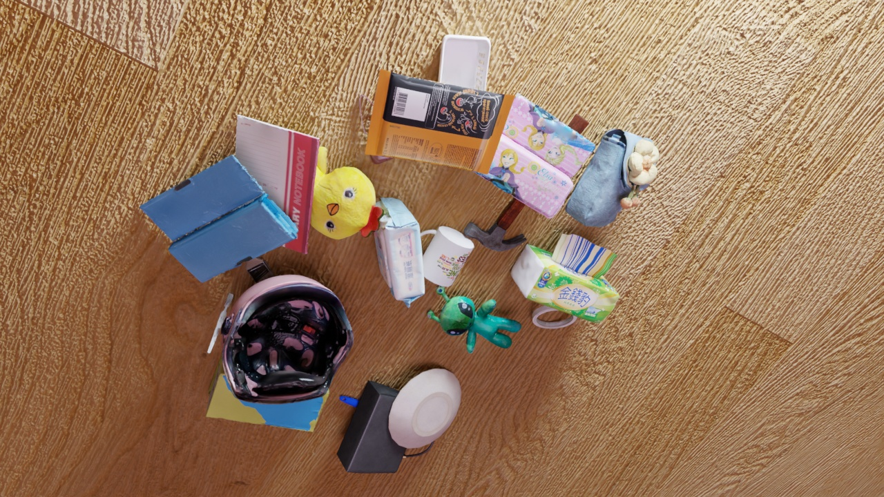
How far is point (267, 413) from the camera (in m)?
1.23
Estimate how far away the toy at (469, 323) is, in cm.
129.3
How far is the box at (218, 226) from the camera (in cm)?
107.0
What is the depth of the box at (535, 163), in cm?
113.7
